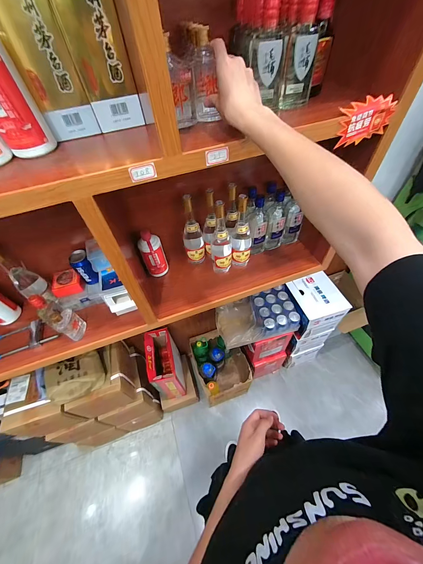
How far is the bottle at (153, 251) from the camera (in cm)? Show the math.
Endpoints: (144, 231), (161, 277)
True span ~ 17.1 cm
Span in pixels = sqrt((161 - 144)**2 + (277 - 231)**2) = 49 px
Focal length ~ 230 px
Depth = focal length * true span / span in pixels = 230 * 17.1 / 49 = 80.3 cm
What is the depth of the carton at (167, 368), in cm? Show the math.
Endpoints: (158, 329), (171, 399)
True span ~ 40.7 cm
Span in pixels = sqrt((171 - 158)**2 + (399 - 329)**2) = 71 px
Depth = focal length * true span / span in pixels = 230 * 40.7 / 71 = 131.8 cm
